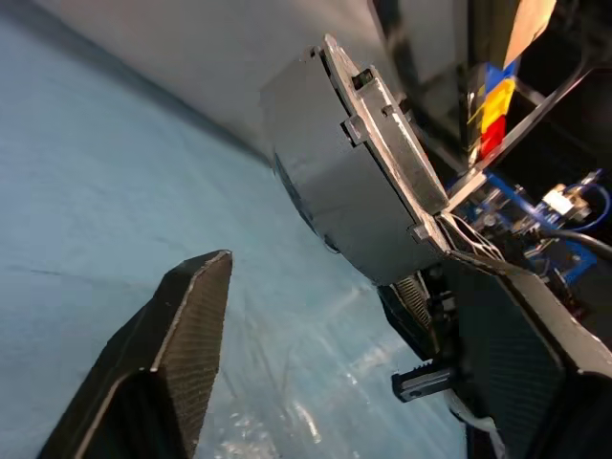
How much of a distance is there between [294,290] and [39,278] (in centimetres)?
25.3

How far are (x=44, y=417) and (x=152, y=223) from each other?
0.17 metres

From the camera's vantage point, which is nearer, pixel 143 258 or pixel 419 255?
pixel 419 255

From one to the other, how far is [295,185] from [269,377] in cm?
18.0

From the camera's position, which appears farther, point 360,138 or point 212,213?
point 212,213

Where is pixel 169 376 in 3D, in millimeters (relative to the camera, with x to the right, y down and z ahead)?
(-22, 24, 62)

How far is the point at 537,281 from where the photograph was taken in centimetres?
7.4

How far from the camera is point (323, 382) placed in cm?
29.2

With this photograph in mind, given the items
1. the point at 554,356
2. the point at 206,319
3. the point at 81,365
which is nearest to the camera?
the point at 554,356

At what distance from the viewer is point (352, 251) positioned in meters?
0.11

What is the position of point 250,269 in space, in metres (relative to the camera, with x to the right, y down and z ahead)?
(-0.052, 0.036, 0.354)

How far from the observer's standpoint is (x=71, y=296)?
17.7 centimetres

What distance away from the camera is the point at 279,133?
4.26 inches

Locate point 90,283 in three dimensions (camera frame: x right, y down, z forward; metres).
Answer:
(-0.110, 0.027, 0.192)

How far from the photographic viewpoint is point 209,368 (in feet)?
0.28

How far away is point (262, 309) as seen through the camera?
0.31m

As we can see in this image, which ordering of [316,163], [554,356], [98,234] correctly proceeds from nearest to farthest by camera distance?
[554,356] < [316,163] < [98,234]

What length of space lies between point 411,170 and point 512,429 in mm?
72

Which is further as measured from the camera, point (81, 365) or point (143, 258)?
point (143, 258)

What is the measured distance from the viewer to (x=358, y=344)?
0.41m

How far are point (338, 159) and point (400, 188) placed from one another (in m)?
0.02

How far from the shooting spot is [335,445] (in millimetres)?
245
